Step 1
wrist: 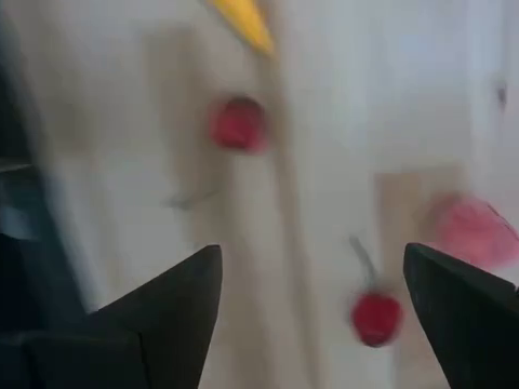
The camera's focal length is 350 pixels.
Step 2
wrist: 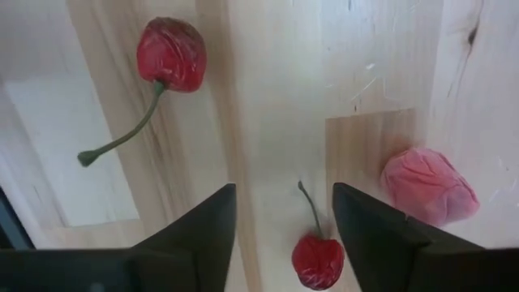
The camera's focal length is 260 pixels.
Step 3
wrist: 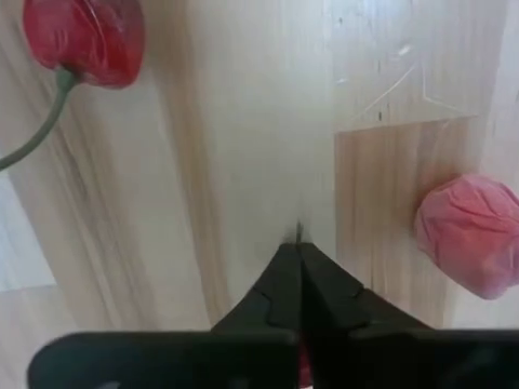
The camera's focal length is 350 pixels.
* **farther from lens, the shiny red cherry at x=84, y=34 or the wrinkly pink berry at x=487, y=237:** the wrinkly pink berry
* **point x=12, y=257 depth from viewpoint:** 92 millimeters
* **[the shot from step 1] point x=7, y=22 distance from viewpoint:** 142 millimeters
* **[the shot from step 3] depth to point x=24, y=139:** 78 millimeters
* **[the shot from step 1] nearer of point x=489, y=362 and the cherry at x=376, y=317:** point x=489, y=362
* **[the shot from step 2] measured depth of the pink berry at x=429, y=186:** 99 millimeters
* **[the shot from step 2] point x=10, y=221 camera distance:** 117 millimeters
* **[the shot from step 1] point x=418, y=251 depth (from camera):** 95 millimeters
